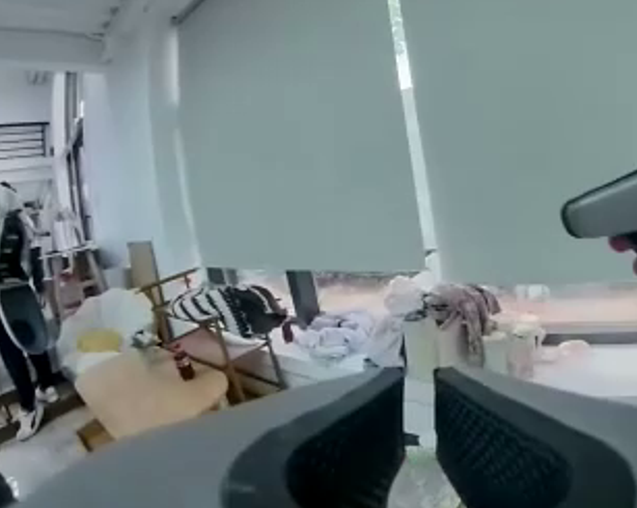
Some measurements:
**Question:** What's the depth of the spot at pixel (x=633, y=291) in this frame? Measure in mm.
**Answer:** 779 mm.

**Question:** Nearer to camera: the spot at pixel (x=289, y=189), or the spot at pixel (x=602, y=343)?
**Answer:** The spot at pixel (x=602, y=343).

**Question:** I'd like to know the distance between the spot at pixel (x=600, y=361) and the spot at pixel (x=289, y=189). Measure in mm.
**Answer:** 1499 mm.

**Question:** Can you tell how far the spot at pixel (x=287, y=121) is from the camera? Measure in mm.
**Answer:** 1446 mm.

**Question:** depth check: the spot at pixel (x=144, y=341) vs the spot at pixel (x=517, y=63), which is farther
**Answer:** The spot at pixel (x=144, y=341).

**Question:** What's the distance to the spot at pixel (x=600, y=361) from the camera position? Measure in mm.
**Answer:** 770 mm.

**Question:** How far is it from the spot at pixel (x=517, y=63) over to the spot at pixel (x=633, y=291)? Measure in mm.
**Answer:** 959 mm.

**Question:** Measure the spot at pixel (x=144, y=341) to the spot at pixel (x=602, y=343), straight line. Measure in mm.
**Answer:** 2002 mm.

